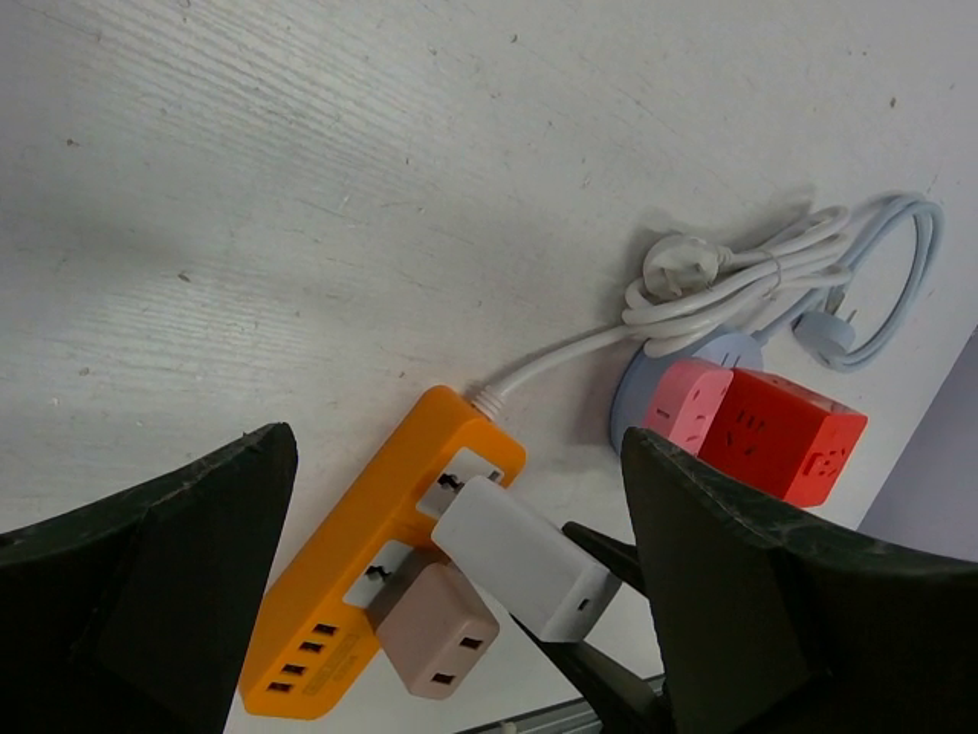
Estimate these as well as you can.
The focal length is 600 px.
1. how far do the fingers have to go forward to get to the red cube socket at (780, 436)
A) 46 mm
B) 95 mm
B
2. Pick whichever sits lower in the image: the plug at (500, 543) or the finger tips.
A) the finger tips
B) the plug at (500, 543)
B
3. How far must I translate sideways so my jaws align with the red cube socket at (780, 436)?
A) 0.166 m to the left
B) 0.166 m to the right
B
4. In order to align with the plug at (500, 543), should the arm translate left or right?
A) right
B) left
A
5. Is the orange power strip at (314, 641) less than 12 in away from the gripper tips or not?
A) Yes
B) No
A
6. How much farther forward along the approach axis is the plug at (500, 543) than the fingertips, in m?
0.006 m
